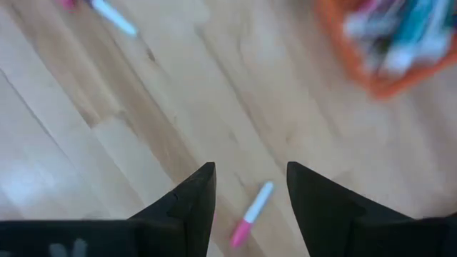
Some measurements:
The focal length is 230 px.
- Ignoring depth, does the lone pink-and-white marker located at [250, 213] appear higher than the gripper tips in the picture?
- No.
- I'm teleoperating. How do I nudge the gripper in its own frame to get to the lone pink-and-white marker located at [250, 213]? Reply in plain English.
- In the gripper's own frame, the offset from the fingertips to the lone pink-and-white marker located at [250, 213] is 0.5 in to the right, 4.9 in down and 4.5 in forward.
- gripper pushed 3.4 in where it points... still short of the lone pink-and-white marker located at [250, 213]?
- yes
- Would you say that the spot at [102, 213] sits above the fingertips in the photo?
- No.
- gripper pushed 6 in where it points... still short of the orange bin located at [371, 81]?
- no
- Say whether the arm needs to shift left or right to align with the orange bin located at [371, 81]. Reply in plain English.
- The orange bin located at [371, 81] is positioned to the gripper's right.
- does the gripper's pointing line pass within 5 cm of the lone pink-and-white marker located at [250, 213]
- no
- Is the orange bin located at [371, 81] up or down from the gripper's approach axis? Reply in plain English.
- In the gripper's frame, pointing straight at the orange bin located at [371, 81] requires the gripper to move up.
